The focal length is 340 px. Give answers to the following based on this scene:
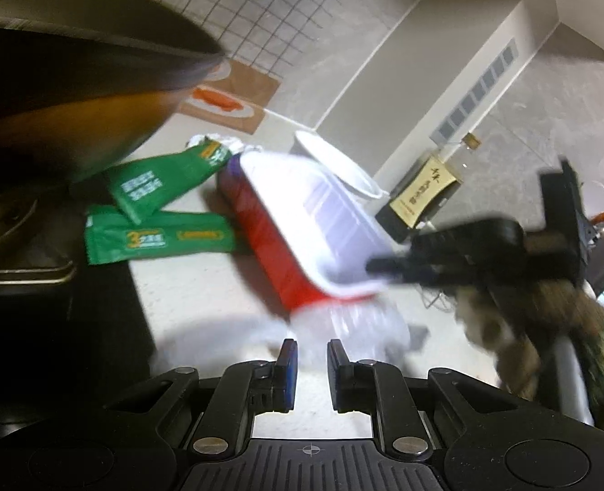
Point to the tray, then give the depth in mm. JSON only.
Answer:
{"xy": [282, 234], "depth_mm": 277}

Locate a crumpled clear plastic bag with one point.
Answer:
[354,329]

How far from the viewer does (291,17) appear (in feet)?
1.61

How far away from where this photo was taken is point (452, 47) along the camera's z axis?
522 mm

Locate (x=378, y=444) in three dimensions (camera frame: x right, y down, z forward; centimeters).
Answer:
(1.6, 4.0, 5.9)

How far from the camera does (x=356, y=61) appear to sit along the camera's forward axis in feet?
2.09

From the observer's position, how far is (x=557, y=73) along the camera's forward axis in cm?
53.0

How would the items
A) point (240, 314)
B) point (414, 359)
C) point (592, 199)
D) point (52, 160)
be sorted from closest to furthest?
point (52, 160) < point (240, 314) < point (414, 359) < point (592, 199)

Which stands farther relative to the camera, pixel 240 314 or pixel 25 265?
pixel 240 314

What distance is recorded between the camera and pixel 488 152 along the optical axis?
2.164ft

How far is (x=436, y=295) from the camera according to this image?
1.945ft

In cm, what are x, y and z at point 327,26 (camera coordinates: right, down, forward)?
(4.6, -41.0, 53.9)

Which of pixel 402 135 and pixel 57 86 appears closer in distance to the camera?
pixel 57 86

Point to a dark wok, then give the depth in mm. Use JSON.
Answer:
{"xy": [60, 70], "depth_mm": 70}

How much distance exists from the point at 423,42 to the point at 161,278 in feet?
2.10

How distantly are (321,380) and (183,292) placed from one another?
0.13m

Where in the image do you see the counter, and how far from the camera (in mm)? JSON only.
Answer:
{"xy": [191, 293], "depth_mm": 257}

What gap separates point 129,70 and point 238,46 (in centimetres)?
48.7

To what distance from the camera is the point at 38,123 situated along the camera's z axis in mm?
80

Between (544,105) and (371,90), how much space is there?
399 mm

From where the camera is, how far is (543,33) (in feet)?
1.69
